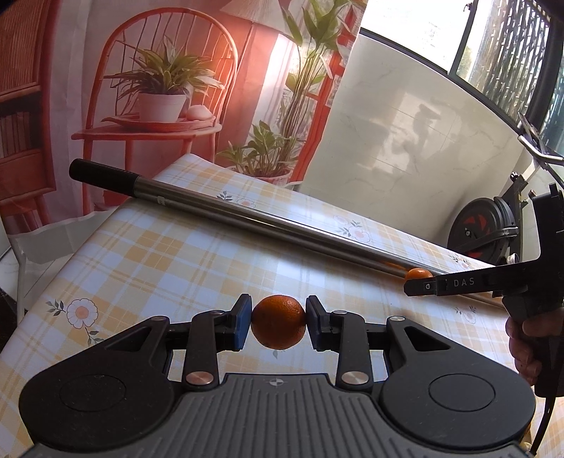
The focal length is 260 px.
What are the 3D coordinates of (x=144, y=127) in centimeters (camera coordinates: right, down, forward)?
(-36.7, -30.8, 61.8)

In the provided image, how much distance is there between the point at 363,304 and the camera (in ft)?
0.930

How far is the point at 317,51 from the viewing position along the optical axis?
78.1 centimetres

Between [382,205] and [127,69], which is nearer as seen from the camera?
[127,69]

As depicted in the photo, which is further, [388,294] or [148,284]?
[388,294]

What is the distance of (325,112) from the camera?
1.021 meters

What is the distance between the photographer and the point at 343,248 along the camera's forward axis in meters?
0.323

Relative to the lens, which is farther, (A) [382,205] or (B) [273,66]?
(A) [382,205]

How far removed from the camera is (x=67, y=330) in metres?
0.153

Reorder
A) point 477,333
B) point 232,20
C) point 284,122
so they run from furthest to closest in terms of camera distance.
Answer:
point 284,122
point 232,20
point 477,333

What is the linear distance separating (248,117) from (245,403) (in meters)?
0.898

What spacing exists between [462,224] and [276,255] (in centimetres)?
144.3

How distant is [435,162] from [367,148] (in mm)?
437

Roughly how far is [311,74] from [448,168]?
1006mm

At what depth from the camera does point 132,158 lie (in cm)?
65.3

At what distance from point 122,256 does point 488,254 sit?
56.55 inches

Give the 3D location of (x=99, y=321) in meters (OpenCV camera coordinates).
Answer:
(-0.146, 0.069, 0.173)

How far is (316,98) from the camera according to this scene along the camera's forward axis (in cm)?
93.6

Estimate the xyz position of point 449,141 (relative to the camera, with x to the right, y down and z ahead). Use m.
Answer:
(0.973, -0.549, 1.188)

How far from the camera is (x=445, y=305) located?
0.324 meters

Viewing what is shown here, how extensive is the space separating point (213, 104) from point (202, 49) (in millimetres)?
182

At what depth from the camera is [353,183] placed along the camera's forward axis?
1.419 metres

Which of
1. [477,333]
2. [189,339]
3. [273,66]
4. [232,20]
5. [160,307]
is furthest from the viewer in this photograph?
[273,66]
